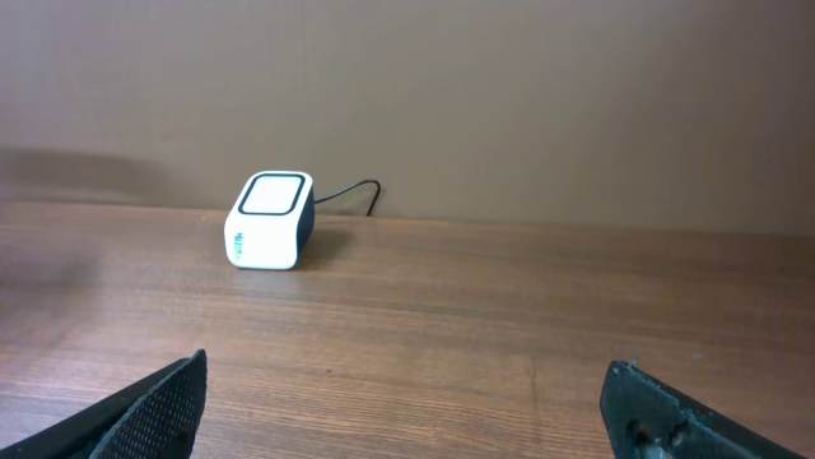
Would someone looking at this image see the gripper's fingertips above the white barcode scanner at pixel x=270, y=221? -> no
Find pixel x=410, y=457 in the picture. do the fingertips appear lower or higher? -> higher
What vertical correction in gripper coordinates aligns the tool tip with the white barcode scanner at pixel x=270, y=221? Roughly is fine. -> down by 12 cm
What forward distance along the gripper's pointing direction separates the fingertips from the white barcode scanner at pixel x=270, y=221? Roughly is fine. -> 37 cm
